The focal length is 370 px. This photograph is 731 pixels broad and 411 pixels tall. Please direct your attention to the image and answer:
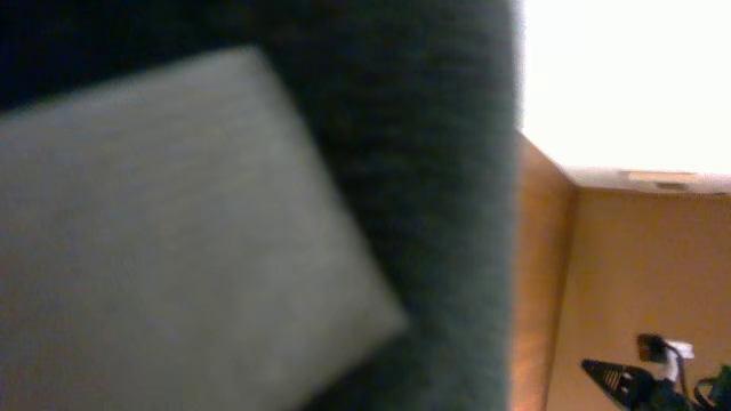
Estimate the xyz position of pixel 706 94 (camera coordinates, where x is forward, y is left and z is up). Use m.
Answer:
(0.483, -0.445, 0.147)

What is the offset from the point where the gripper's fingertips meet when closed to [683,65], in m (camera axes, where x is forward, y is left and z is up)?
(0.332, -0.368, 0.197)

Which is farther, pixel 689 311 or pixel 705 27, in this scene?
pixel 689 311

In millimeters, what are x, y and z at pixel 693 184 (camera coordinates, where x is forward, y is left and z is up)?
(907, -805, 54)

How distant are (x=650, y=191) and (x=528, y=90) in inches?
29.17

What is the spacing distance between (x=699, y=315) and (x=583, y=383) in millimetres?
343

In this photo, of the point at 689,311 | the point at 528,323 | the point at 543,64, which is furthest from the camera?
the point at 689,311

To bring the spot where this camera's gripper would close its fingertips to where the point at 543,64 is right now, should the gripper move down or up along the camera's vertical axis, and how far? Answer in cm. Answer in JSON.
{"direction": "up", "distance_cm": 21.9}

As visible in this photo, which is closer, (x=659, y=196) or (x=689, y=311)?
(x=689, y=311)

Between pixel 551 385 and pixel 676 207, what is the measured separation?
615 millimetres

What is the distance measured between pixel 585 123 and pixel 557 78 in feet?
0.66

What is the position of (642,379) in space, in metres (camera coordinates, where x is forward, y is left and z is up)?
(0.545, -0.407, -0.258)

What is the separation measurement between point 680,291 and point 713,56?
83.6 centimetres

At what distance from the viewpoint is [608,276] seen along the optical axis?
106.3cm

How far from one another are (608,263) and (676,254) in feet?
0.54

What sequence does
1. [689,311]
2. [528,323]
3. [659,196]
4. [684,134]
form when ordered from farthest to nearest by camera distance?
1. [659,196]
2. [689,311]
3. [528,323]
4. [684,134]

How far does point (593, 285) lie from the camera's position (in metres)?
1.07

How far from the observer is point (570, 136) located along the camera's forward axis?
0.74 meters

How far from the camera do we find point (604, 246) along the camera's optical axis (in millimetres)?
1082

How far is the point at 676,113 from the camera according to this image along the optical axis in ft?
1.82

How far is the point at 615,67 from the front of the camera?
0.46 meters

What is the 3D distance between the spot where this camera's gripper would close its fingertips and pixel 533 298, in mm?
920

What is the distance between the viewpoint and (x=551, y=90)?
0.56 metres

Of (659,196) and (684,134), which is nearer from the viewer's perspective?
(684,134)

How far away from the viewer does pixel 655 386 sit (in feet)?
1.74

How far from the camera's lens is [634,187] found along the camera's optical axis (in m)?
1.04
